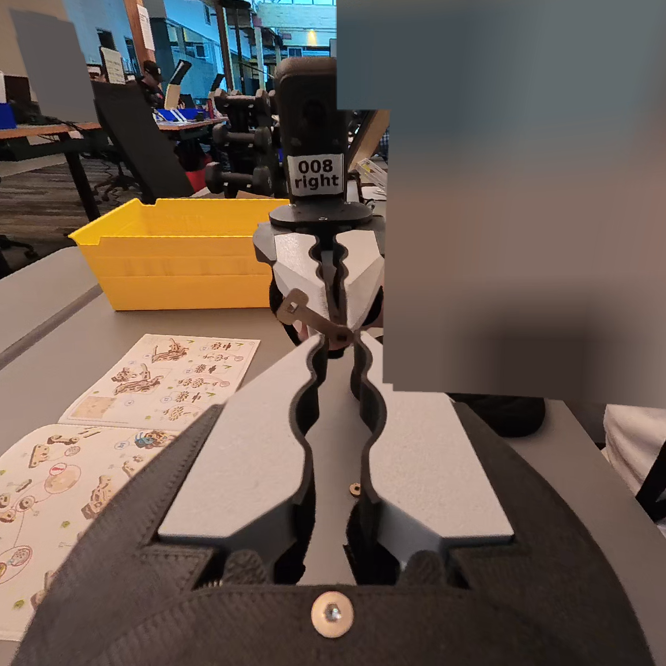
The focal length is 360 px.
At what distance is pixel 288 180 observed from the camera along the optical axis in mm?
272

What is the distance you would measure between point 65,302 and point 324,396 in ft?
1.35

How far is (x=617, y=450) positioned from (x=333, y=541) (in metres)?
0.25

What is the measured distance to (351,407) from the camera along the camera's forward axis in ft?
1.09

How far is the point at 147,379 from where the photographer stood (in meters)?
0.36

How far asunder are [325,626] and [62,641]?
0.124ft

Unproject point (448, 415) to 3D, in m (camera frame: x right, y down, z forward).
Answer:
(0.029, 0.022, 0.088)

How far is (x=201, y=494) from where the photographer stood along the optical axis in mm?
69

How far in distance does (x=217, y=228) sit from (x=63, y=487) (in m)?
0.48

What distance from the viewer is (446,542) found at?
59 millimetres

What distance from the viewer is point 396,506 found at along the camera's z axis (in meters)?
0.07

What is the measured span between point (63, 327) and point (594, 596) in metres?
0.55

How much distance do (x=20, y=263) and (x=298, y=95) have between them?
3.13 meters

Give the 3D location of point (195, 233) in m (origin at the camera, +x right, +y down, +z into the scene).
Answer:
(-0.234, -0.163, 0.636)

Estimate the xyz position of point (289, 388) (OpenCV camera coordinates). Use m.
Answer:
(-0.012, 0.017, 0.100)

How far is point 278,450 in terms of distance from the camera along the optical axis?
7.9 centimetres

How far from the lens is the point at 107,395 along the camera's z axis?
1.115 ft

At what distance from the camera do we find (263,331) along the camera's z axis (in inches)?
17.78
